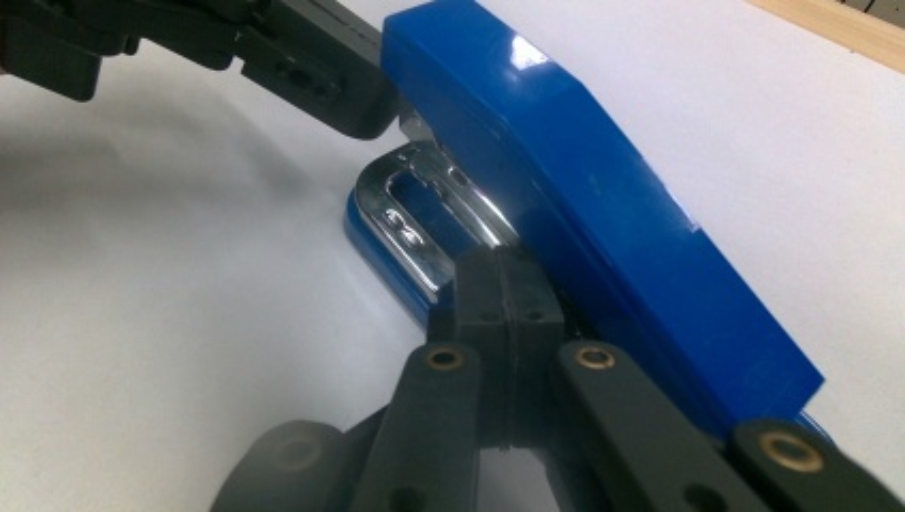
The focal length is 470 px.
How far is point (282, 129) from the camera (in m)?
0.161
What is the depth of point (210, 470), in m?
0.099
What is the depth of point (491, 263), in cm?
8.6
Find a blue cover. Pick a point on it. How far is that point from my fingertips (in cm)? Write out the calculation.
Where the fingertips would meet: at (488, 282), depth ~ 11.2 cm
Blue cover: at (632, 261), depth ~ 8.0 cm
Forward = object depth - fingertip depth = 8.0 - 11.2 = -3.2 cm
Right of the fingertips ~ 2.2 cm
Down from the fingertips ~ -0.5 cm
Straight-line distance = sqrt(forward**2 + right**2 + down**2) = sqrt((-3.2)**2 + 2.2**2 + (-0.5)**2) = 3.9 cm
